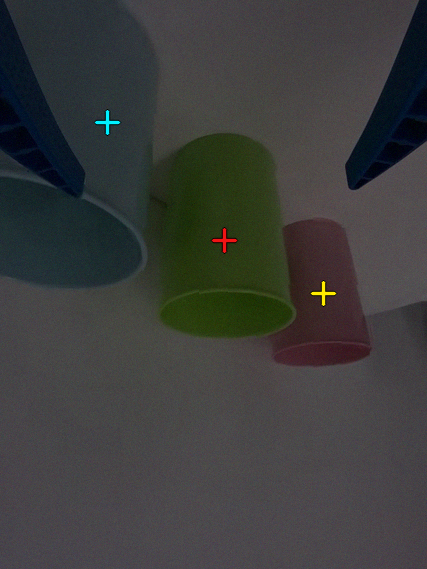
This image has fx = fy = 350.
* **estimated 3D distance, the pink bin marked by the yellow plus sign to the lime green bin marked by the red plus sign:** 24.7 centimeters
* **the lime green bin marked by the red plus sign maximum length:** 26.4 centimeters
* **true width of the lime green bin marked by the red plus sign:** 14.3 centimeters
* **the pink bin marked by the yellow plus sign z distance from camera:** 54.7 centimeters
